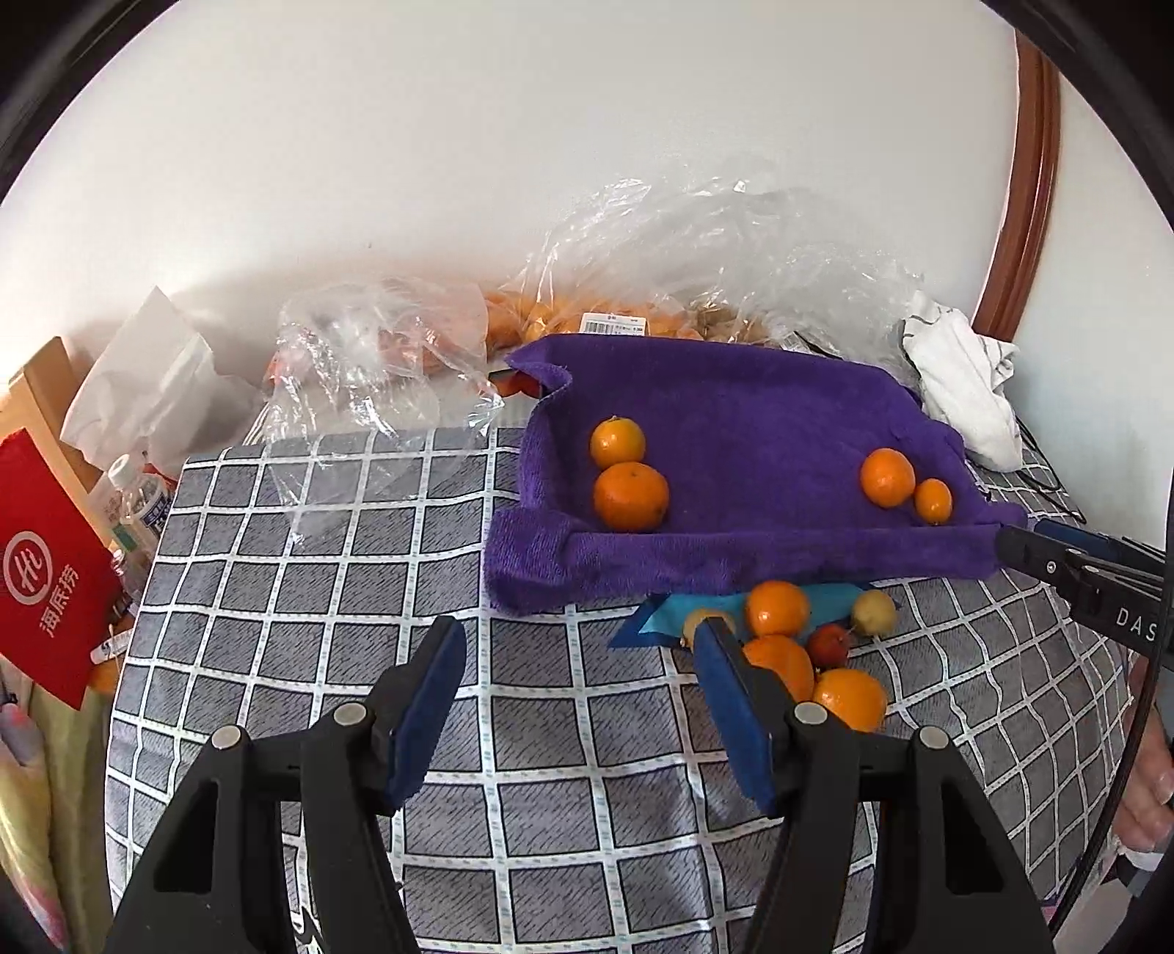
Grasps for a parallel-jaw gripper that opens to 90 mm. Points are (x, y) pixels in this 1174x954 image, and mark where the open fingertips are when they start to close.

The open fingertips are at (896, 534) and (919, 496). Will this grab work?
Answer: No

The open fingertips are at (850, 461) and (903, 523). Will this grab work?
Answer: Yes

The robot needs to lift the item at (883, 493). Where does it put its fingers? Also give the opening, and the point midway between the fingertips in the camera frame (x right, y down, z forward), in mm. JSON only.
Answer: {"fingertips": [[844, 469], [916, 511]], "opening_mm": 65, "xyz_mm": [215, -14, 271]}

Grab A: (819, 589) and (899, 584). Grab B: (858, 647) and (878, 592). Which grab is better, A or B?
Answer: B

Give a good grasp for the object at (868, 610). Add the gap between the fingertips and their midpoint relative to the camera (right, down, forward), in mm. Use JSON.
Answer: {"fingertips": [[825, 614], [908, 611]], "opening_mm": 64, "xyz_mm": [162, 58, 211]}

